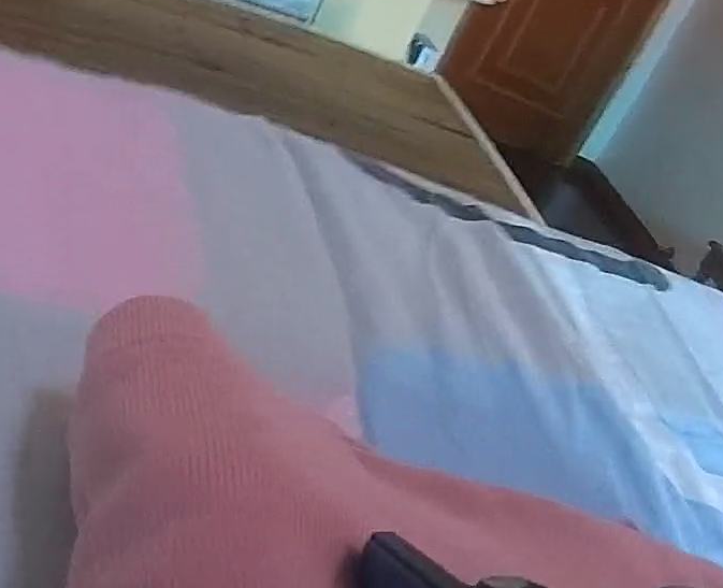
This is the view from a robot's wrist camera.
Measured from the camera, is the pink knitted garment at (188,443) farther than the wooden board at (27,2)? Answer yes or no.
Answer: no
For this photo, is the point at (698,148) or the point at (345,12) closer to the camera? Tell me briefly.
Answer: Going with the point at (345,12).
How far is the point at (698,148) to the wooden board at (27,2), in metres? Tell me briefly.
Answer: Estimated: 2.63m.
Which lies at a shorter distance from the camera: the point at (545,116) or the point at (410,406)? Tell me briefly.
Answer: The nearer one is the point at (410,406).
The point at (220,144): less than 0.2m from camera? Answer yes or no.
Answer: no
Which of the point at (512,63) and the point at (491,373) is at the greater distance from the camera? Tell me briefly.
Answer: The point at (512,63) is farther.
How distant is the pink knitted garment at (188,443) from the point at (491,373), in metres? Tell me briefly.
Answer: Just about 0.20m.
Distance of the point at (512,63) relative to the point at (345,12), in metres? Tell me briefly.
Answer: About 1.05m apart.
